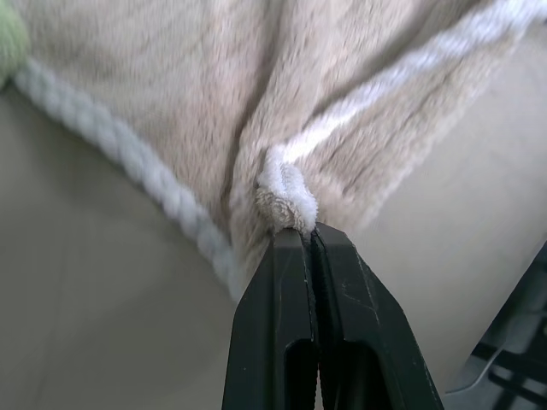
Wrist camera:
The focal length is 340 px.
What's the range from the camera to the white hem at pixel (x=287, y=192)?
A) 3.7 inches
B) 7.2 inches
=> A)
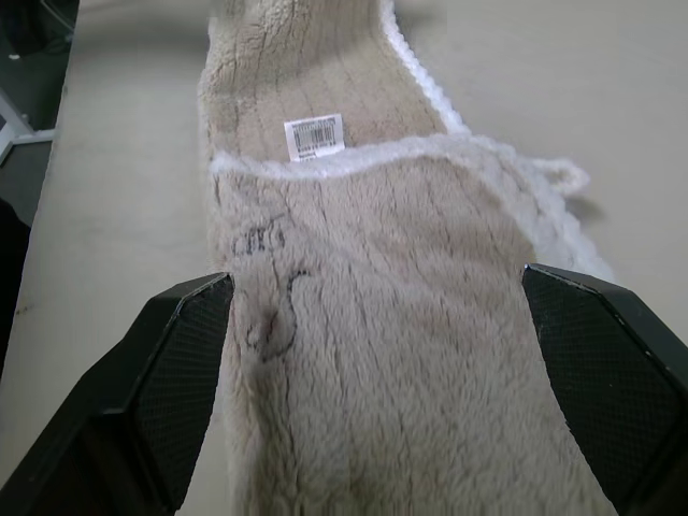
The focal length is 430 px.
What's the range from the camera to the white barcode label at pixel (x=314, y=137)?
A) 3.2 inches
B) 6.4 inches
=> B)
